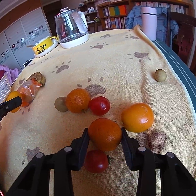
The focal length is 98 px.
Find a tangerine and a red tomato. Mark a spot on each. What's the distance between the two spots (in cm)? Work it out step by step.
Tangerine: pixel (77, 100), depth: about 13.4 cm
Red tomato: pixel (96, 161), depth: about 9.2 cm
Offset in the image plane: about 7.2 cm
Depth offset = 13.4 - 9.2 = 4.2 cm
Straight-line distance = sqrt(offset in the image plane^2 + depth offset^2) = sqrt(7.2^2 + 4.2^2) = 8.3 cm
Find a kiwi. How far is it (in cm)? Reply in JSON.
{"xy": [61, 104], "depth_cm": 15.1}
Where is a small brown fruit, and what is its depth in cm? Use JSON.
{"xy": [160, 75], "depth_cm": 15.5}
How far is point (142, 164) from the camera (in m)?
0.060
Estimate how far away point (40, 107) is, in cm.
18.4
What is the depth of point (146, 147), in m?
0.108
